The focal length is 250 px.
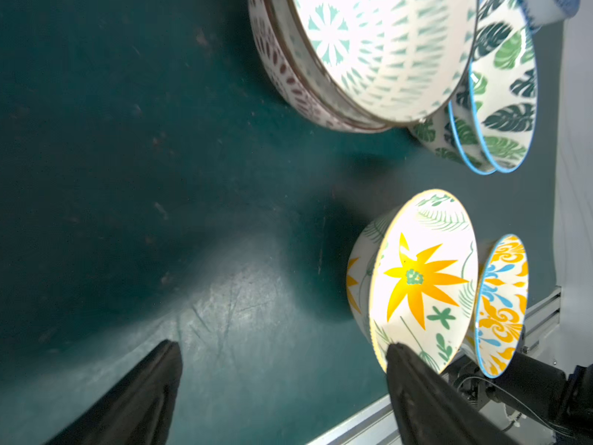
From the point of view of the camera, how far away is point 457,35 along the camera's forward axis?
0.14 metres

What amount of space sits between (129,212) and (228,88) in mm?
83

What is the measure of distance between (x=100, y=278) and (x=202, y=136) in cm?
8.3

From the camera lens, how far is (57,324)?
107mm

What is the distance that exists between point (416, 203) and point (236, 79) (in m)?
0.13

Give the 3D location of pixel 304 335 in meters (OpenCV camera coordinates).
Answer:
(0.005, 0.076, 0.182)

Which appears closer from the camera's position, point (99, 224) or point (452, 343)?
point (99, 224)

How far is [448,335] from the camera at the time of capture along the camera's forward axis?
0.19m

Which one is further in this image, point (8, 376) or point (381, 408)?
point (381, 408)

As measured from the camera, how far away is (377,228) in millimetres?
162

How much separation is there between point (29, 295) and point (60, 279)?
0.037 feet

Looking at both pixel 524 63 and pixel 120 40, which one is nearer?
pixel 120 40

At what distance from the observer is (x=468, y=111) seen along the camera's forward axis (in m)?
0.16

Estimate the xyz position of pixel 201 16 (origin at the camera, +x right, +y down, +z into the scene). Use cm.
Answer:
(-5.2, -10.5, 13.0)

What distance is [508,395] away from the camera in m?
0.32

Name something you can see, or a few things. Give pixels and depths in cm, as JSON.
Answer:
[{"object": "tabletop", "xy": [231, 292], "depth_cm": 15.0}, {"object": "yellow-flower bowl", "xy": [420, 276], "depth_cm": 21.4}]

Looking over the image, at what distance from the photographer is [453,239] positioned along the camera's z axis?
7.70 inches

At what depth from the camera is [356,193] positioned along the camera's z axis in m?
0.20
